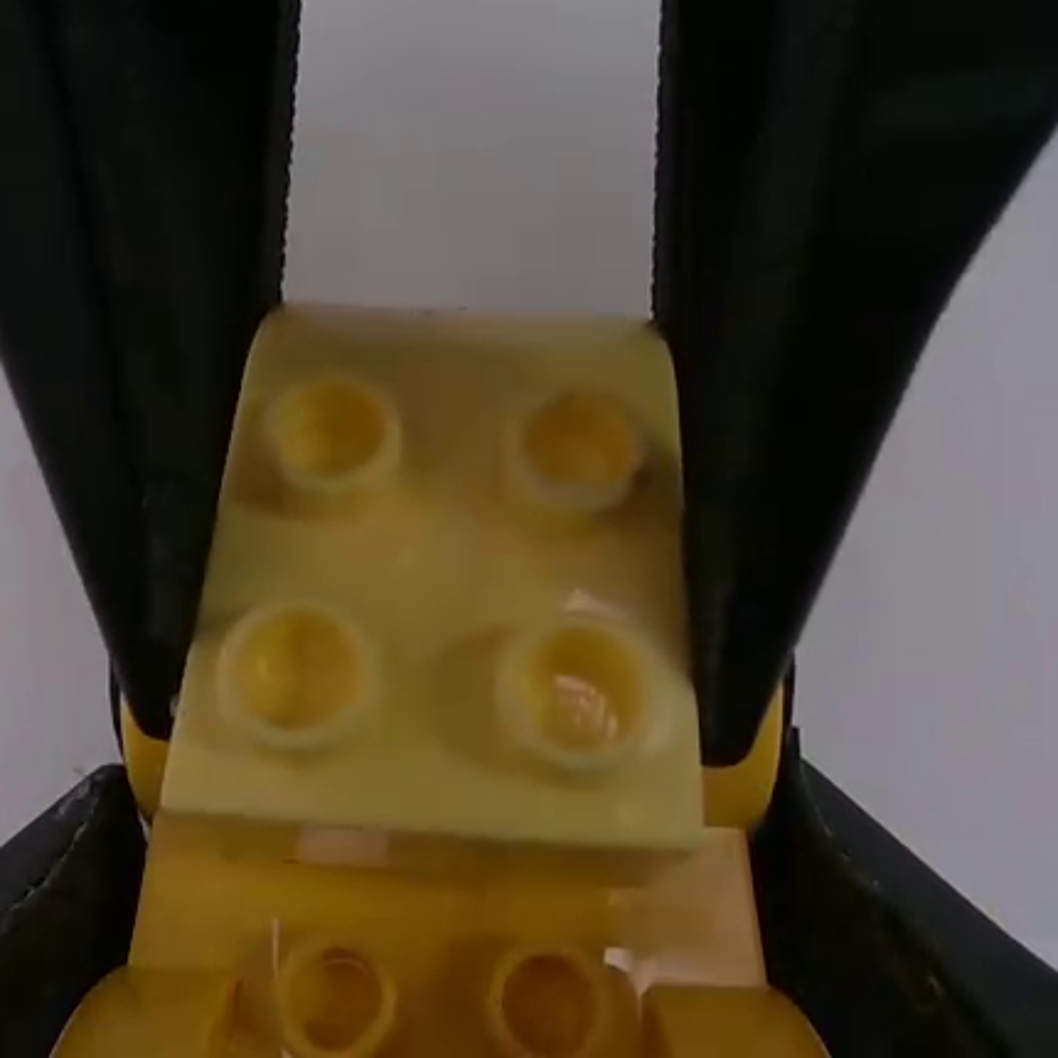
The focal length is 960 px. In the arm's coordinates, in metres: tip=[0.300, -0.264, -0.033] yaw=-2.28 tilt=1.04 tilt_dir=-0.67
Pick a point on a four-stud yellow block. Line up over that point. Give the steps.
Four-stud yellow block: at (434, 653)
Going straight down, the gripper lands at: (424, 825)
Error right in the picture ≈ 0.004 m
Error up in the picture ≈ 0.002 m
Picture right, in the arm's axes = (cos(yaw), sin(yaw)) = (cos(-2.28), sin(-2.28)) = (-0.651, -0.759)
Picture up, in the arm's axes = (-sin(yaw), cos(yaw)) = (0.759, -0.651)
Move = error right × picture right + error up × picture up = 0.004 × (-0.651, -0.759) + 0.002 × (0.759, -0.651) = (-0.001, -0.004) m
Goal = tip + move = (0.300, -0.264) + (-0.001, -0.004) = (0.299, -0.268) m
Length of the move = √((-0.001)² + (-0.004)²) = 0.004 m
Lined up already (within 0.02 m)? 0.004 < 0.02, so yes
